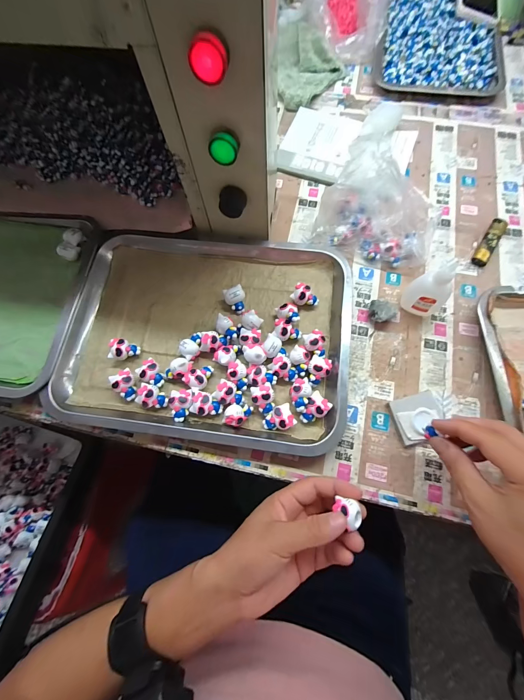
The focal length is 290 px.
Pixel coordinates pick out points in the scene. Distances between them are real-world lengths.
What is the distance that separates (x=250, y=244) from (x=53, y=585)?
661 millimetres

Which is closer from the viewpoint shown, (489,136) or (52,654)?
(52,654)

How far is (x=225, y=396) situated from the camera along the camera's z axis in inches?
12.52

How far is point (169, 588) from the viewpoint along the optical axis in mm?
243

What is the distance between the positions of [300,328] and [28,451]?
582 millimetres

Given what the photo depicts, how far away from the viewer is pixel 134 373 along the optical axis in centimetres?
34.3

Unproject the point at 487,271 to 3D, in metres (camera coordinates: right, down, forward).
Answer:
(0.302, -0.105, 0.386)

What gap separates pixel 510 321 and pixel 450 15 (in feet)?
1.814

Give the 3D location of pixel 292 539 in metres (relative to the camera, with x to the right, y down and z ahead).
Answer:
(0.024, 0.152, 0.232)

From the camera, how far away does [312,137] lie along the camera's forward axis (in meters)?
0.460

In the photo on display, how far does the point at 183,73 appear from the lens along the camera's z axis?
0.232m

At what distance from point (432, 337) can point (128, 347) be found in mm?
375

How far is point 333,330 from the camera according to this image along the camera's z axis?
0.352 meters

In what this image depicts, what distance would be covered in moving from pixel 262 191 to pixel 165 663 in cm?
44.8

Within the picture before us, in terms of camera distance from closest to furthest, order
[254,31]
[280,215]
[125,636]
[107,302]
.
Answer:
[254,31], [125,636], [107,302], [280,215]

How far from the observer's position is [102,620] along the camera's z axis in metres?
0.257

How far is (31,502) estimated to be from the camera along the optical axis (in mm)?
525

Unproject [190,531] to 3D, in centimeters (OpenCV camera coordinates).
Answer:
(-11.5, 29.2, 46.5)

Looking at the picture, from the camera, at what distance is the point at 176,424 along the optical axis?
0.322 metres

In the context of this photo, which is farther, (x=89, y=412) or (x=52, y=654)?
(x=89, y=412)

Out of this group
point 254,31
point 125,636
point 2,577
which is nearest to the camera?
point 254,31

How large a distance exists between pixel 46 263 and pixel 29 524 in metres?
0.457
